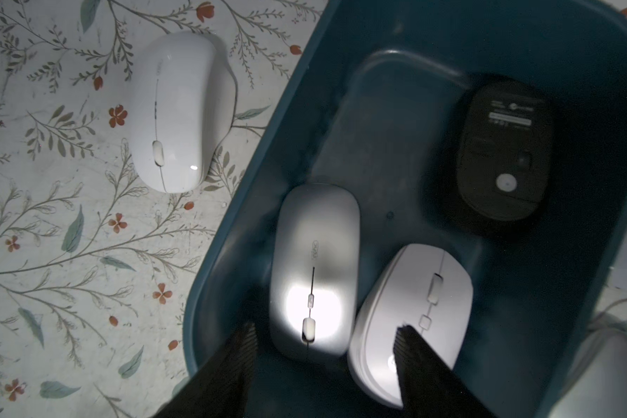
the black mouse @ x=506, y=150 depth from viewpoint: 14 centimetres
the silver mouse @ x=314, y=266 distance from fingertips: 6 centimetres
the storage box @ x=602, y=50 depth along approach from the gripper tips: 7 centimetres
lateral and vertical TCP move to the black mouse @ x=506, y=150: 10 centimetres right, 5 centimetres up
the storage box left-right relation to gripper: right
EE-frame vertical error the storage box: 10 centimetres up
